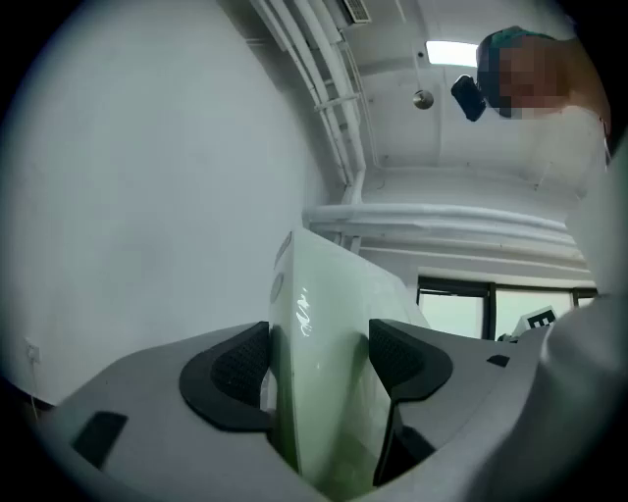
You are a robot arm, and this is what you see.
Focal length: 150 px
[INFO] estimated depth of the spot at (222, 326): 0.798 meters.
[INFO] more distant: the spot at (403, 267) or the spot at (270, 123): The spot at (403, 267).
[INFO] sensor-to-spot at (282, 136) distance: 1.019 meters.
[INFO] the spot at (194, 159) to the spot at (430, 308) dist: 2.182 meters.
